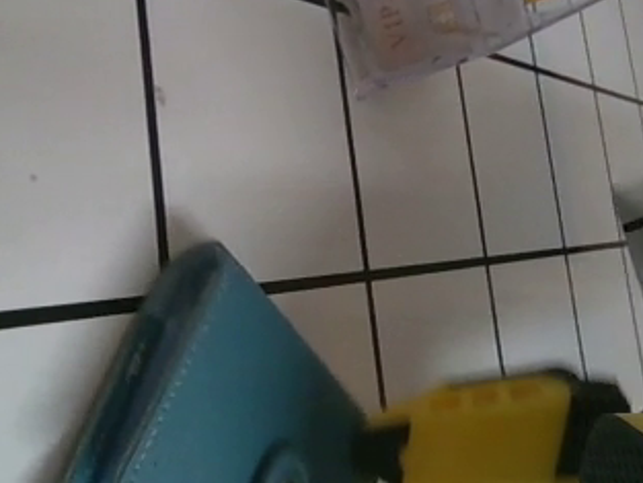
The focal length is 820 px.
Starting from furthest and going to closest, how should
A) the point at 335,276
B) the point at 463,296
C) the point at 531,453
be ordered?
the point at 463,296, the point at 335,276, the point at 531,453

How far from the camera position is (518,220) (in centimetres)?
41.6

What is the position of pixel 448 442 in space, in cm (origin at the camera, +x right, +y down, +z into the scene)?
(3.5, 5.7, 25.0)

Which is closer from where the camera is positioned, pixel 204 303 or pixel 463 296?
pixel 204 303

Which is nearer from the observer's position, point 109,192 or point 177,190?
point 109,192

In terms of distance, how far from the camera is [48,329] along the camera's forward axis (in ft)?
0.60

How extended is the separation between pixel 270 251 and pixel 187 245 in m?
0.04

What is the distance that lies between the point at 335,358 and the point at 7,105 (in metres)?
0.14

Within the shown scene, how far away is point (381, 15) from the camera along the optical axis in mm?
297

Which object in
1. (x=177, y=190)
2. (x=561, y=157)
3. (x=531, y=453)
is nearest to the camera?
(x=177, y=190)

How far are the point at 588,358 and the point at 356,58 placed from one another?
9.67 inches

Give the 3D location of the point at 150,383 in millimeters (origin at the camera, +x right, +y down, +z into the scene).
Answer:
(-39, 32, 186)

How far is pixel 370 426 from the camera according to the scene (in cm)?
25.3

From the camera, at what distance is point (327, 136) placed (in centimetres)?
28.6

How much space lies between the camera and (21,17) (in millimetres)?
183

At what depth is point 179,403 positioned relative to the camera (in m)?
0.19

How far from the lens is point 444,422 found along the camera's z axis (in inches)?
9.80

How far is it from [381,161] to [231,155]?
0.09 metres

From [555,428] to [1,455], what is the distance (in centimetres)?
15.2

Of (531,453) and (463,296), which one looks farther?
(463,296)

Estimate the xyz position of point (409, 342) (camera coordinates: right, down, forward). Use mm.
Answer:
(31, 37, 316)

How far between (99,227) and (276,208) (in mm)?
73

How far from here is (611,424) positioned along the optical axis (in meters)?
0.10
